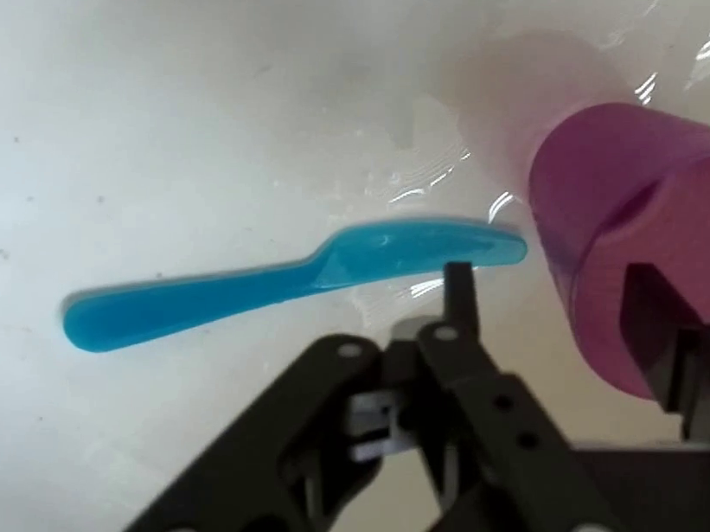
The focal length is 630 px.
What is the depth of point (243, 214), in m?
0.228
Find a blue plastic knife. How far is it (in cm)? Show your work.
Location: (288, 278)
Endpoints: (63, 324), (508, 229)
Apparent size = sqrt((508 - 63)**2 + (324 - 229)**2) = 455 px
True size ~ 16.9 cm
Depth = focal length * true size / apparent size = 630 * 16.9 / 455 = 23.4 cm
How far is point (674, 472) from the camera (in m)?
0.091
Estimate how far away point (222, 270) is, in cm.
23.7
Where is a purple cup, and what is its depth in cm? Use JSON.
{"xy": [696, 217], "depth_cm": 22.3}
